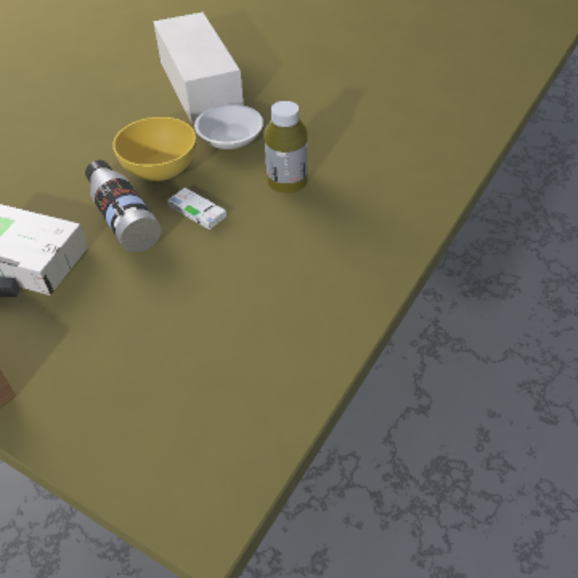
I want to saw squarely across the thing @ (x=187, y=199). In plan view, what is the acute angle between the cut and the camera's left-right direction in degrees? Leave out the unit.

49

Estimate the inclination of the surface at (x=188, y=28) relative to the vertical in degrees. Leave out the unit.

90

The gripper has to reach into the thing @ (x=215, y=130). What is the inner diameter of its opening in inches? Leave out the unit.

3

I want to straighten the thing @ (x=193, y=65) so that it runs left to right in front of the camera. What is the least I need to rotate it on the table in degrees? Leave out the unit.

69

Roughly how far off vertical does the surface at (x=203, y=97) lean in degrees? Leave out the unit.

0

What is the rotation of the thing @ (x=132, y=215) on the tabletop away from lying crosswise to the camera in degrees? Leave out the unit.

59

